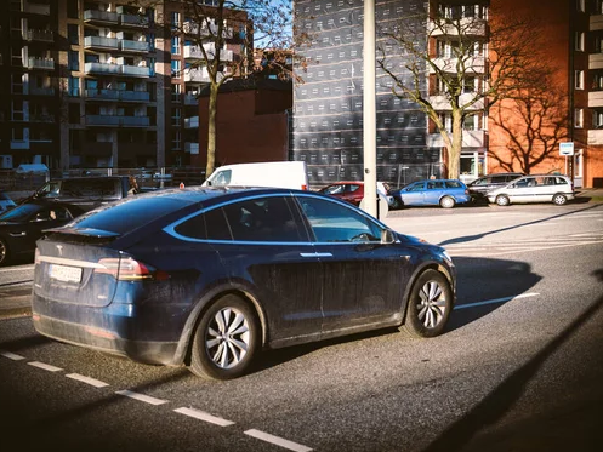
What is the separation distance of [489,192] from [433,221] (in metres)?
15.2

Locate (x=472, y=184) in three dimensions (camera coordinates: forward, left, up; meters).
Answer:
(45.71, -9.88, 2.38)

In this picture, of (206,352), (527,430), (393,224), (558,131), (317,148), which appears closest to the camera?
(527,430)

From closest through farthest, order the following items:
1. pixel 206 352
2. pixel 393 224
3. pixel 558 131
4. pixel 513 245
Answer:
pixel 206 352 → pixel 513 245 → pixel 393 224 → pixel 558 131

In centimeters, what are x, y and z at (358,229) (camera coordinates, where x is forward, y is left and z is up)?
(772, -56, -4)

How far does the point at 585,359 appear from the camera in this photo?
23.6ft

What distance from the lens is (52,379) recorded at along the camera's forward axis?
650 cm

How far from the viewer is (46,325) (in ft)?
21.8

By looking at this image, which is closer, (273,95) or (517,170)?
(517,170)

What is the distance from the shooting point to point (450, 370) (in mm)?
6853

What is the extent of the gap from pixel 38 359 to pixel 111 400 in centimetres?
167

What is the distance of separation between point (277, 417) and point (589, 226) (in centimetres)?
2142

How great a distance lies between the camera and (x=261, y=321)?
6.67 meters

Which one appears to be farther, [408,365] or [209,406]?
[408,365]

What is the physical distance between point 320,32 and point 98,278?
6751 cm

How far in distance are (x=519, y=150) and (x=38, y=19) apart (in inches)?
1935

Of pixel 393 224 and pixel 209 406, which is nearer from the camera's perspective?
pixel 209 406

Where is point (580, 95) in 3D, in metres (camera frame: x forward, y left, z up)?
(60.72, -21.35, 10.03)

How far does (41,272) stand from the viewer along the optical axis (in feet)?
22.2

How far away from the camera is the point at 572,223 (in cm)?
2619

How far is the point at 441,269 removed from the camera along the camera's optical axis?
8.38 metres

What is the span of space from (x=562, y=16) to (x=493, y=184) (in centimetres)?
2221

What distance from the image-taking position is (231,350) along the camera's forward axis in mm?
6480
